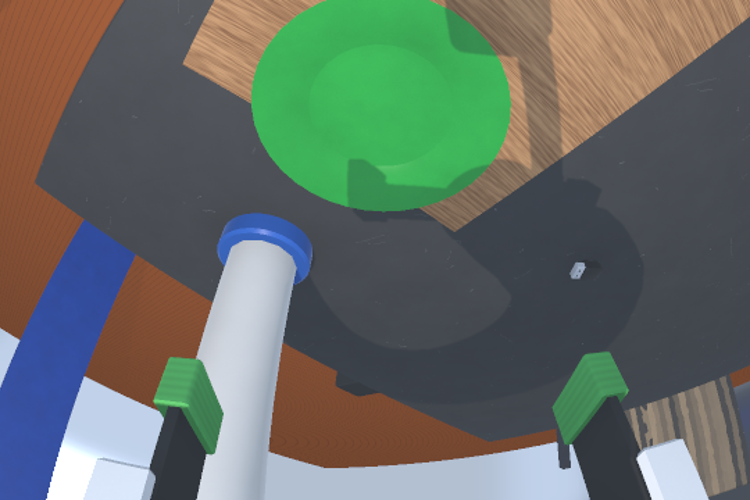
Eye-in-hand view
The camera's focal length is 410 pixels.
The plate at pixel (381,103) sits 20 cm from the gripper's fingertips.
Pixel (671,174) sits 32 cm from the gripper's fingertips.
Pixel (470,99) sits 20 cm from the gripper's fingertips.
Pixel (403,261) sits 29 cm from the gripper's fingertips.
